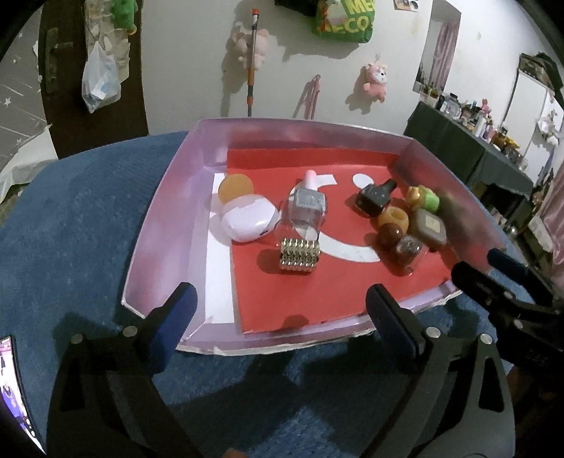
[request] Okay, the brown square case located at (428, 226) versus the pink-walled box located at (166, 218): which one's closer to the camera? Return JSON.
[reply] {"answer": "pink-walled box"}
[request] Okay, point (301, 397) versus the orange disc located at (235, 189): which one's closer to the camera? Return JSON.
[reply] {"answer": "point (301, 397)"}
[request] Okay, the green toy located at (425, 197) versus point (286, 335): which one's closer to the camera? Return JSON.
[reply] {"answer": "point (286, 335)"}
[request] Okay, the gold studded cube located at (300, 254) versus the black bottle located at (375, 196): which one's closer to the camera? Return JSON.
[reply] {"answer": "gold studded cube"}
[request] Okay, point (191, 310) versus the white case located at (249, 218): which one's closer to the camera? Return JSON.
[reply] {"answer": "point (191, 310)"}
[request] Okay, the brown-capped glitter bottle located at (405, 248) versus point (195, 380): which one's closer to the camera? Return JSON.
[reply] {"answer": "point (195, 380)"}
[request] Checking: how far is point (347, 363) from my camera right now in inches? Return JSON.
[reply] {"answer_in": 5.1}
